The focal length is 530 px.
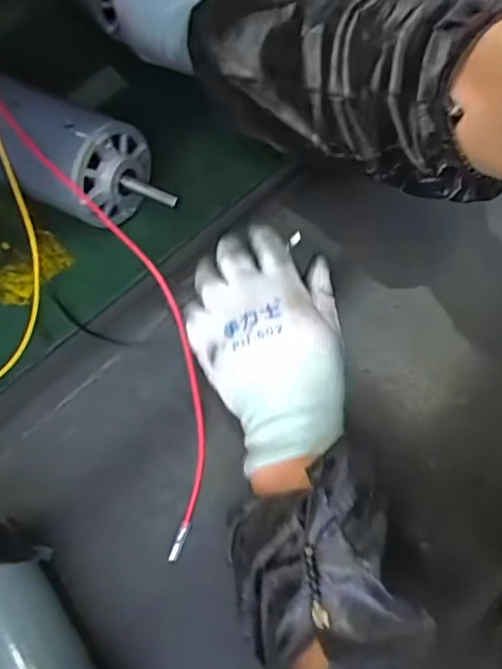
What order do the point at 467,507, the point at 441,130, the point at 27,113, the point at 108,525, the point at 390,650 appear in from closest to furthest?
the point at 390,650, the point at 441,130, the point at 467,507, the point at 108,525, the point at 27,113

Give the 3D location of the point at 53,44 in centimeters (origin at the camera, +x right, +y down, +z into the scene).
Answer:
(-21.5, -32.4, 63.6)

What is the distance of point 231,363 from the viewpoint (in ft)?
1.10

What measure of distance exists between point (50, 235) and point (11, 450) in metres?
0.18

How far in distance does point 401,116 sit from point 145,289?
0.23 metres

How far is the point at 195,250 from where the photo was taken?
17.35 inches

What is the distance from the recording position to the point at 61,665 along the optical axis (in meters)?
0.32

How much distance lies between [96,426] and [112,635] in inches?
5.38

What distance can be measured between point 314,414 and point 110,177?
24.0cm

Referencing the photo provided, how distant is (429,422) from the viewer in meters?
0.36

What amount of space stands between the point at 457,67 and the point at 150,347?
0.28 meters

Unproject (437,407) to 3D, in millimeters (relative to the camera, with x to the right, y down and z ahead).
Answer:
(134, 52, 366)

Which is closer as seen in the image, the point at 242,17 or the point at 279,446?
the point at 279,446

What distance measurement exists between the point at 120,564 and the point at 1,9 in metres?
0.58

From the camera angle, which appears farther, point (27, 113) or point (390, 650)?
point (27, 113)

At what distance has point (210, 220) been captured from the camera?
445 millimetres

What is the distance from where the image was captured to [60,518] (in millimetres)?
388

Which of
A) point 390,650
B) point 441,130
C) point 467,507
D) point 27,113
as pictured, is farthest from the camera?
point 27,113

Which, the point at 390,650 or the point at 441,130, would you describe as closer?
the point at 390,650

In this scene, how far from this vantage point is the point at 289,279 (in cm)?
34.4

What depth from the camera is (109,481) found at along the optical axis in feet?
1.27

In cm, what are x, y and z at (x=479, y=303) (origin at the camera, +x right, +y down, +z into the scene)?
(17.4, -2.4, 38.4)

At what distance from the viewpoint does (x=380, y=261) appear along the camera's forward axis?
408 mm
